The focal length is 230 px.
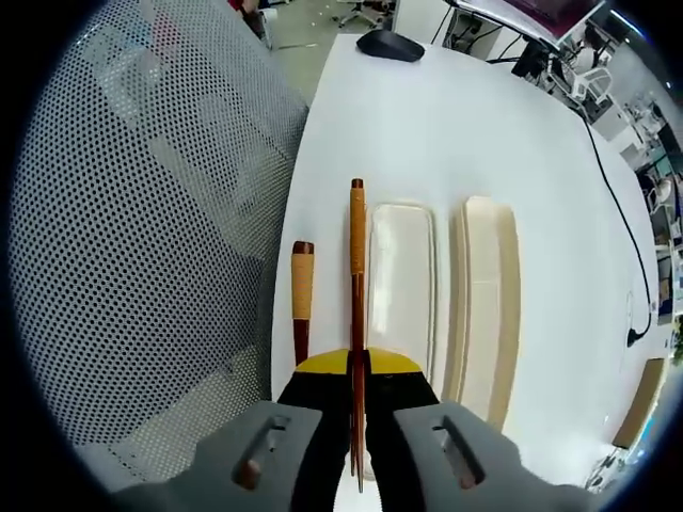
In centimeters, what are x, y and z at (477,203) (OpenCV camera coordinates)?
(10.6, -4.1, 16.8)

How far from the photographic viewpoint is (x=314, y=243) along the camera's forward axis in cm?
17.0

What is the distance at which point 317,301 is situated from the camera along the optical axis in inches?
6.29

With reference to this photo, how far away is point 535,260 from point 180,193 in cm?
29.6

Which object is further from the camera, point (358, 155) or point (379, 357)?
point (358, 155)

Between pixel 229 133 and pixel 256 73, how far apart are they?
67mm

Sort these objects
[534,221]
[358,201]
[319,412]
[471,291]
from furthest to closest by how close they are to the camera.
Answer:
[534,221] → [471,291] → [358,201] → [319,412]

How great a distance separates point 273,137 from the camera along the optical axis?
6.83 inches

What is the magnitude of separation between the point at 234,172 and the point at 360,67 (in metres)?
0.229

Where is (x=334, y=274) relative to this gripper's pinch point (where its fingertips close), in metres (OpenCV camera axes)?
(-0.024, -0.038, 0.037)

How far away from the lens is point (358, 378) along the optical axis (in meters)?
0.106

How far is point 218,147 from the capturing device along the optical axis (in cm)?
12.3

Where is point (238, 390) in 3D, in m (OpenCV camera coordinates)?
(-0.092, 0.113, 0.140)

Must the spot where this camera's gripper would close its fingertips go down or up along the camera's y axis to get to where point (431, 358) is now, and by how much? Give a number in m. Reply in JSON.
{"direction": "down", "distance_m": 0.026}

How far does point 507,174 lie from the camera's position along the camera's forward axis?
0.193 m

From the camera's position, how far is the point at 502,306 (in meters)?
0.156

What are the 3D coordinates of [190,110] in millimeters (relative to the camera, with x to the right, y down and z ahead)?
(-102, -89, 94)

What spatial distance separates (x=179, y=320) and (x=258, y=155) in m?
0.138

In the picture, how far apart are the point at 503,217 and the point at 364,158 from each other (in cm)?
13.5

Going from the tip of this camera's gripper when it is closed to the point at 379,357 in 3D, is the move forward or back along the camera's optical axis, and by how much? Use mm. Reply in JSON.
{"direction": "back", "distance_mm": 30}

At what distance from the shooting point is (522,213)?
0.182 meters

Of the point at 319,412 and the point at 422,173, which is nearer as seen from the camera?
the point at 319,412

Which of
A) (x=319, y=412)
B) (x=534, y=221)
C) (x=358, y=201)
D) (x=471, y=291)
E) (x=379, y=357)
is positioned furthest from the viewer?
(x=534, y=221)

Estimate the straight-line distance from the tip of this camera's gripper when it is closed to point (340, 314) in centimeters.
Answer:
3.7

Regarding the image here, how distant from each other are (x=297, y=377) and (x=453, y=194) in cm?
18.3

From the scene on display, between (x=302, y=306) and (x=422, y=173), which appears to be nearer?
(x=302, y=306)

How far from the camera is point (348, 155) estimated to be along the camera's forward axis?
19.0 cm
